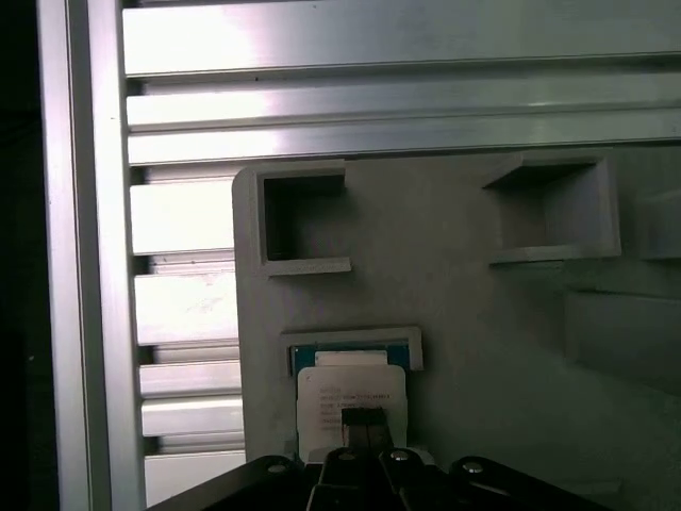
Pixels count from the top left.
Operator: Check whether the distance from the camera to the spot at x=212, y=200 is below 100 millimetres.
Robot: No.
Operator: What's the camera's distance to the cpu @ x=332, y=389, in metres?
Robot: 0.165 metres.
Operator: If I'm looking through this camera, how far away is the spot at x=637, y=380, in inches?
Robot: 5.7 inches.
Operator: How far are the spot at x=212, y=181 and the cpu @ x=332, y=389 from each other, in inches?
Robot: 4.1 inches.
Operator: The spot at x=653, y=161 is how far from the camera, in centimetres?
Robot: 18.6 centimetres.
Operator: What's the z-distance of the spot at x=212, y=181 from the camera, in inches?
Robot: 7.4 inches.
